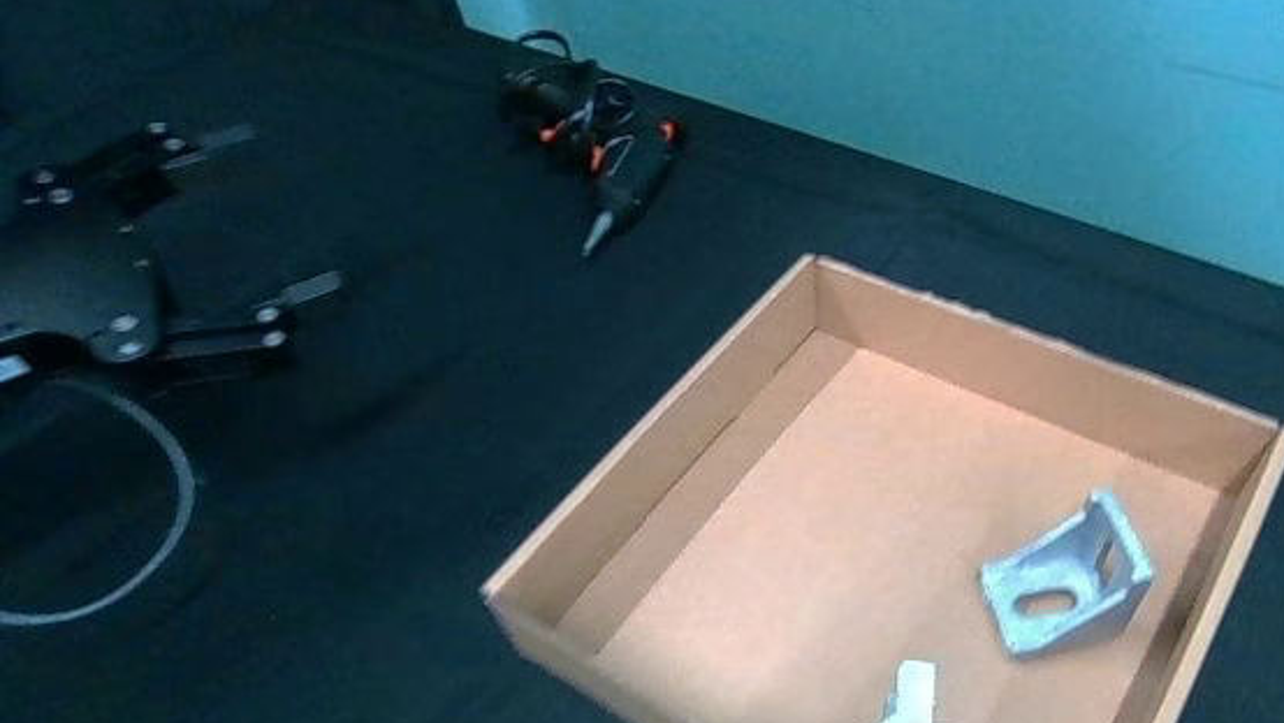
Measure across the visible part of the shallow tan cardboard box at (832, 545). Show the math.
Real span ≈ 20.1 cm
Opposite edges: (602, 459), (1193, 680)
Apparent span = √((1193 - 602)² + (680 - 459)²) = 631 px
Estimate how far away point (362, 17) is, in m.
0.661
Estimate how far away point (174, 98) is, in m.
0.607
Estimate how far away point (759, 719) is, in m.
0.302
